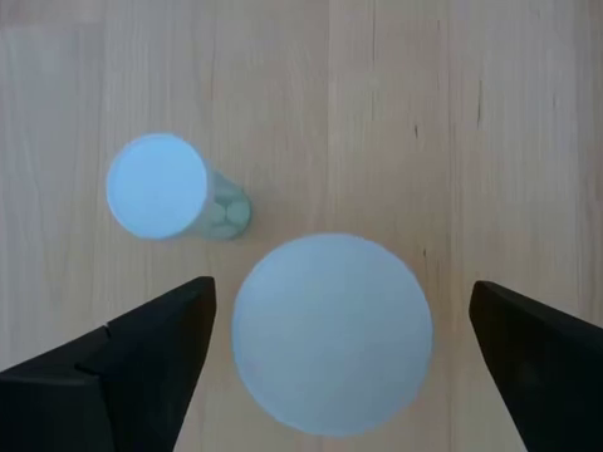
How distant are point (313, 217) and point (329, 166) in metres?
0.021

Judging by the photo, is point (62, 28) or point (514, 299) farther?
point (62, 28)

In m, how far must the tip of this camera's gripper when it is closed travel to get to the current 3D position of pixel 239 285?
0.061

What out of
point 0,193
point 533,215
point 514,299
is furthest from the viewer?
point 0,193

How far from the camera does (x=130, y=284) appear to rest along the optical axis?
0.163 m

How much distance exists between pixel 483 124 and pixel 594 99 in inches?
1.68

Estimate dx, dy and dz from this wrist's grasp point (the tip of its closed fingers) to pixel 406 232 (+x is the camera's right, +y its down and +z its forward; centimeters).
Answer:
(2.8, -1.8, 4.5)

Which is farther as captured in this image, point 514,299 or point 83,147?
point 83,147

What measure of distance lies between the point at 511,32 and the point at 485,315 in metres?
0.119

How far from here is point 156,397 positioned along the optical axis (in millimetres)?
76

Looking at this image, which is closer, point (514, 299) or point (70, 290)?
point (514, 299)

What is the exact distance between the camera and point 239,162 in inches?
6.39

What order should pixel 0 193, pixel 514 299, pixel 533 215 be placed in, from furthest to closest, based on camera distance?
1. pixel 0 193
2. pixel 533 215
3. pixel 514 299

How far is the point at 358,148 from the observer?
0.158 m

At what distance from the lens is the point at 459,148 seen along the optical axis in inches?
6.09

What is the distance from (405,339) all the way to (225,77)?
126 mm

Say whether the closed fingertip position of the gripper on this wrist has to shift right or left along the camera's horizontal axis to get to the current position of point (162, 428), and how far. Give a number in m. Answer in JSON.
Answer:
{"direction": "left", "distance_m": 0.039}

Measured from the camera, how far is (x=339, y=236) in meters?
0.093

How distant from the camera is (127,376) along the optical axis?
0.218ft

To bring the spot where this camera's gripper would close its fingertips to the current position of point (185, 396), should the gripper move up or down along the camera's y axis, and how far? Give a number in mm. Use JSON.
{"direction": "down", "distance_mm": 17}

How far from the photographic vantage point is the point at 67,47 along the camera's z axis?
0.173 m

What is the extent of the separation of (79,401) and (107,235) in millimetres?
122

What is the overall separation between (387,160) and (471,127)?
3.4 centimetres

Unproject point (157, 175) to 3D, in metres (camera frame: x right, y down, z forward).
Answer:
(-0.036, -0.013, 0.102)

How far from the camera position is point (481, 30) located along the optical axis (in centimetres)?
15.7

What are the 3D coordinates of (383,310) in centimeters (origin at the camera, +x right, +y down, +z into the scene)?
(1.8, 1.9, 9.0)

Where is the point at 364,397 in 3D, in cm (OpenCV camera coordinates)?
(1.4, 3.8, 8.9)
